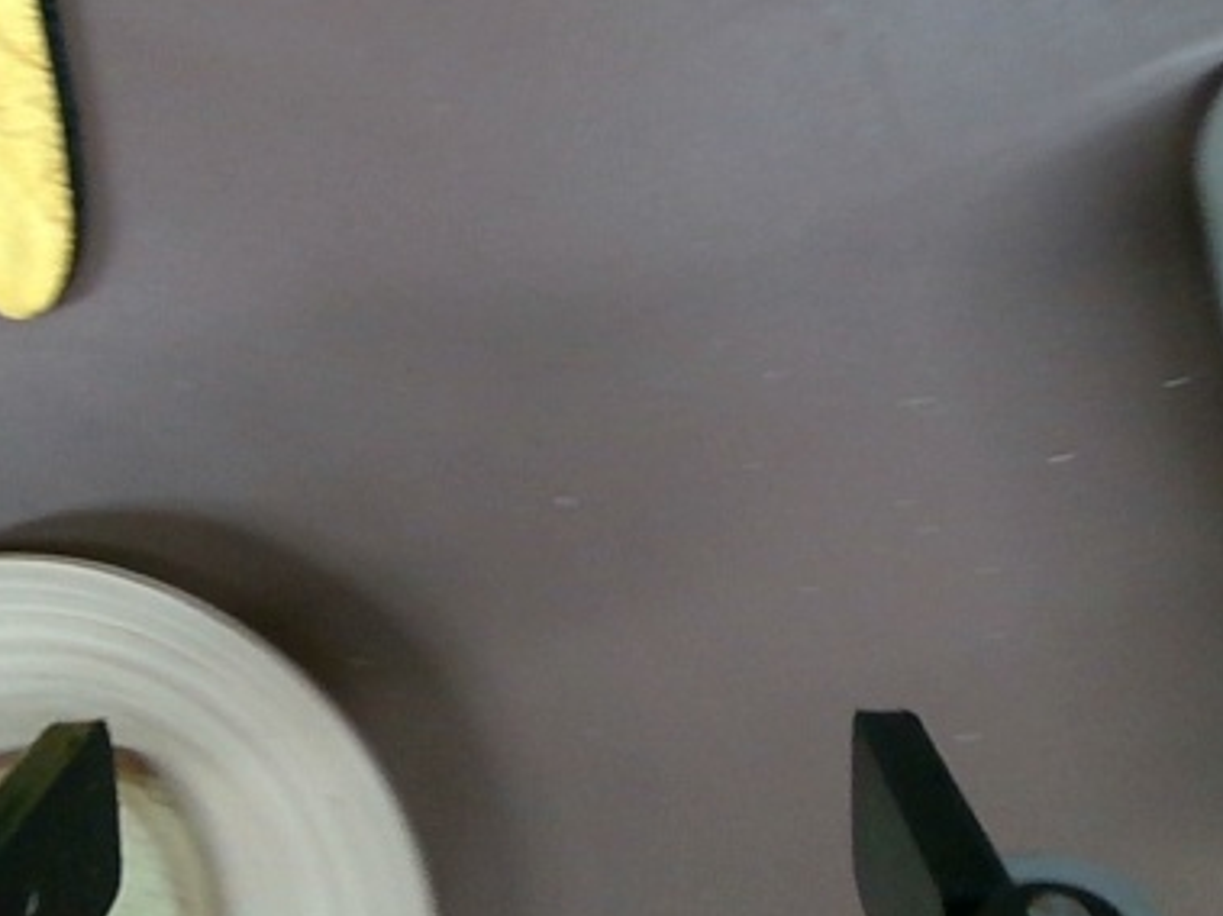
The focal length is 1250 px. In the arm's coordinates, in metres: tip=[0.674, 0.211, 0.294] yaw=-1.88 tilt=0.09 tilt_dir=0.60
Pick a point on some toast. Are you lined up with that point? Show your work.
Toast: pixel (169, 898)
Spot straight below the gripper: (591, 396)
Offset right in the image ~ -0.152 m
Offset up in the image ~ -0.177 m
Image right, in the arm's axes = (cos(yaw), sin(yaw)) = (cos(-1.88), sin(-1.88)) = (-0.304, -0.953)
Image up, in the arm's axes = (-sin(yaw), cos(yaw)) = (0.953, -0.304)
Move = offset right * image right + offset up * image up = -0.152 * (-0.304, -0.953) + (-0.177) * (0.953, -0.304) = (-0.122, 0.199) m
Target = tip + move = (0.674, 0.211) + (-0.122, 0.199) = (0.552, 0.410) m
Distance to move = sqrt((-0.122)**2 + 0.199**2) = 0.233 m
Lined up (within 0.02 m)? 0.233 >= 0.02, so no
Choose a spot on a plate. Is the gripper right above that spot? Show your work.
Plate: pixel (304, 859)
Spot straight below the gripper: (591, 396)
Offset right in the image ~ -0.104 m
Offset up in the image ~ -0.164 m
Image right, in the arm's axes = (cos(yaw), sin(yaw)) = (cos(-1.88), sin(-1.88)) = (-0.304, -0.953)
Image up, in the arm's axes = (-sin(yaw), cos(yaw)) = (0.953, -0.304)
Move = offset right * image right + offset up * image up = -0.104 * (-0.304, -0.953) + (-0.164) * (0.953, -0.304) = (-0.125, 0.149) m
Target = tip + move = (0.674, 0.211) + (-0.125, 0.149) = (0.549, 0.360) m
Distance to move = sqrt((-0.125)**2 + 0.149**2) = 0.194 m
Lined up (within 0.02 m)? 0.194 >= 0.02, so no
